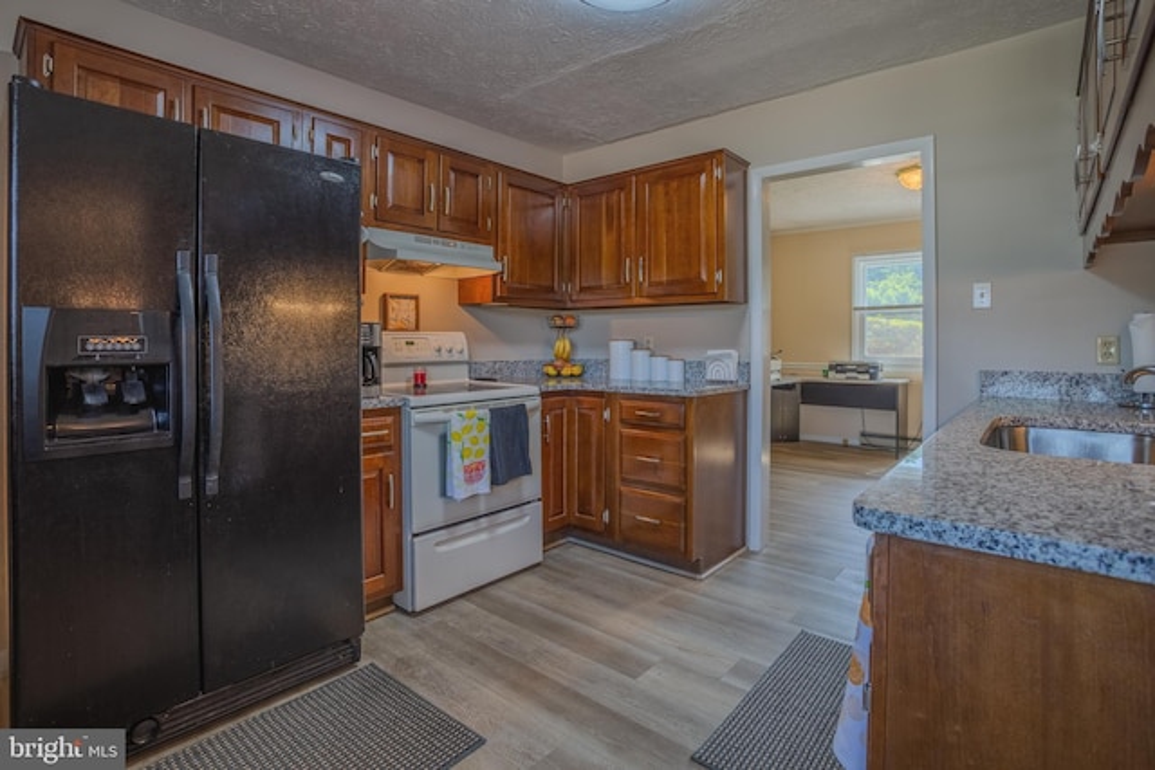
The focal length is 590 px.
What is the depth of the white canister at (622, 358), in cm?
366.8
